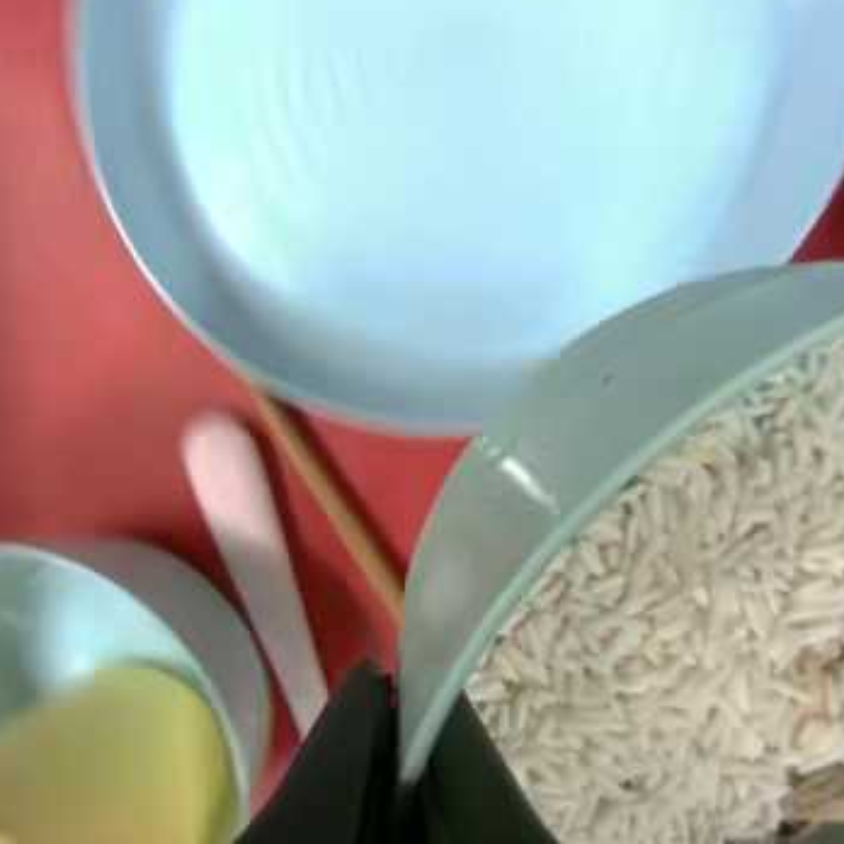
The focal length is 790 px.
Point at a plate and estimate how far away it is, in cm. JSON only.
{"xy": [430, 161], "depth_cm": 20.7}
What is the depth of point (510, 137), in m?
0.201
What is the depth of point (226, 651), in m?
0.213
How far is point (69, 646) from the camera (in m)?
0.254
